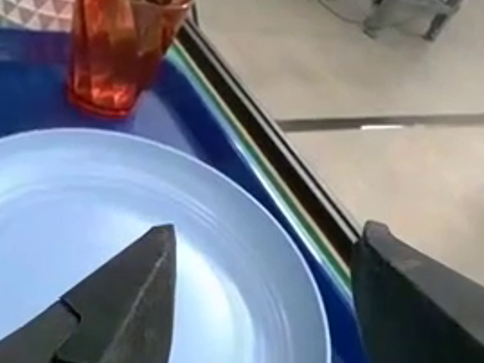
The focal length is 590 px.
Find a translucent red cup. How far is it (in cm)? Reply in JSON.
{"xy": [110, 9], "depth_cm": 42.9}
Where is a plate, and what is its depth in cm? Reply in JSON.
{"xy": [27, 212], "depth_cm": 36.8}
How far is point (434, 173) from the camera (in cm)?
237.7
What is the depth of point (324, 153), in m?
2.17
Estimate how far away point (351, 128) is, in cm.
238.8
